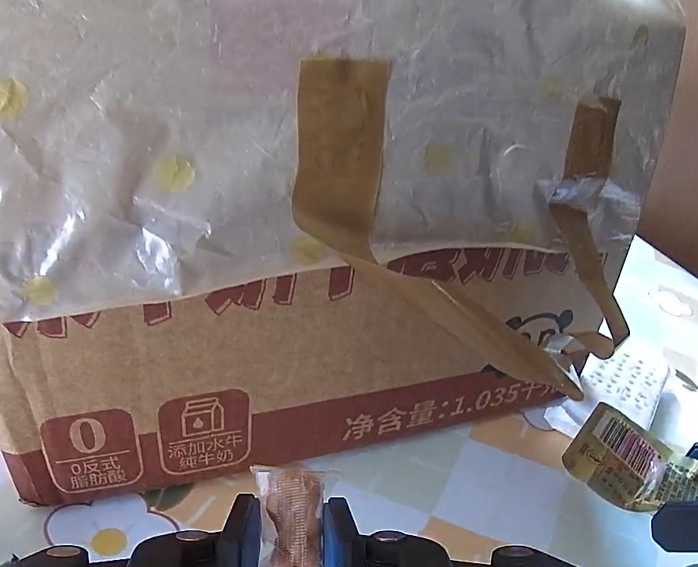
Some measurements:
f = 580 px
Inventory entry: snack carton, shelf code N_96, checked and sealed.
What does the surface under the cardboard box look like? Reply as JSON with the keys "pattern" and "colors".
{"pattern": "checks and flowers", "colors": ["white", "orange", "pale green", "yellow"]}
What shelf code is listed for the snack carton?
N_96
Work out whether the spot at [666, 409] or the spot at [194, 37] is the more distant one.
spot at [666, 409]
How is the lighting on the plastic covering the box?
Bright, with shiny glare spots
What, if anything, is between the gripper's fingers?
A small brown item in a clear wrapper is between the gripper's fingers.
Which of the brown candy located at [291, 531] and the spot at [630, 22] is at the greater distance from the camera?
spot at [630, 22]
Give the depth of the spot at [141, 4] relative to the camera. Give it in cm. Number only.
13.1
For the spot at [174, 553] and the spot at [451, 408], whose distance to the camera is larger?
spot at [451, 408]
